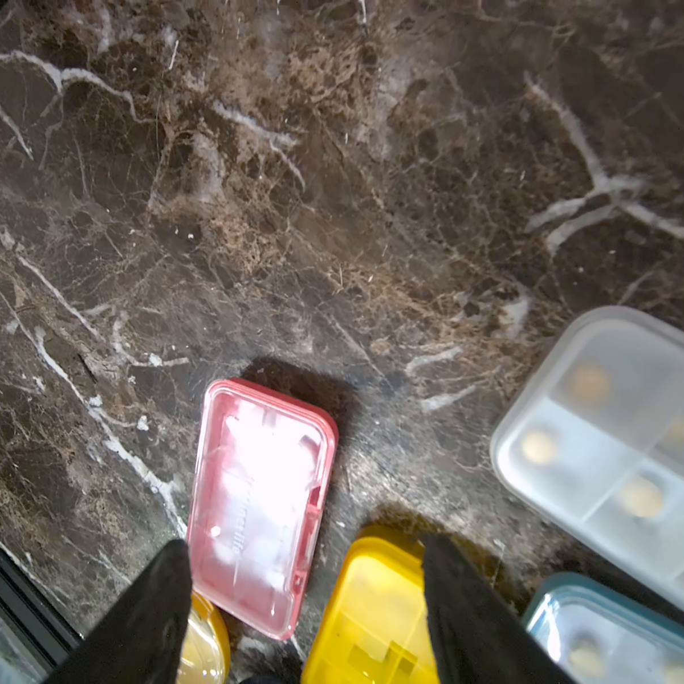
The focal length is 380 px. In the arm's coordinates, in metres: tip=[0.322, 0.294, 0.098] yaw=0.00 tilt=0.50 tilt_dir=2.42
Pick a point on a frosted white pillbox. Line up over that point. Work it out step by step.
Frosted white pillbox: at (682, 459)
Spot straight below the gripper: (382, 433)
Error right in the picture ≈ 0.098 m
Error up in the picture ≈ 0.012 m, after correcting for the viewing angle (in raw pixels, the point is below the landing spot)
Picture right, in the arm's axes = (cos(yaw), sin(yaw)) = (cos(0.00), sin(0.00)) = (1.000, 0.000)
Picture up, in the arm's axes = (-sin(yaw), cos(yaw)) = (0.000, 1.000)
Move = error right * picture right + error up * picture up = 0.098 * (1.000, 0.000) + 0.012 * (0.000, 1.000) = (0.098, 0.012) m
Goal = tip + move = (0.322, 0.294) + (0.098, 0.012) = (0.420, 0.306) m
Distance to move = sqrt(0.098^2 + 0.012^2) = 0.099 m
Already lined up (within 0.02 m)? 0.099 >= 0.02, so no
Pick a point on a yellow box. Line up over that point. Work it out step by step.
Yellow box: at (371, 647)
Spot straight below the gripper: (382, 433)
Error right in the picture ≈ 0.002 m
Error up in the picture ≈ -0.085 m
Picture right, in the arm's axes = (cos(yaw), sin(yaw)) = (cos(0.00), sin(0.00)) = (1.000, 0.000)
Picture up, in the arm's axes = (-sin(yaw), cos(yaw)) = (0.000, 1.000)
Move = error right * picture right + error up * picture up = 0.002 * (1.000, 0.000) + (-0.085) * (0.000, 1.000) = (0.002, -0.085) m
Goal = tip + move = (0.322, 0.294) + (0.002, -0.085) = (0.324, 0.209) m
Distance to move = sqrt(0.002^2 + (-0.085)^2) = 0.085 m
Already lined up (within 0.02 m)? 0.085 >= 0.02, so no
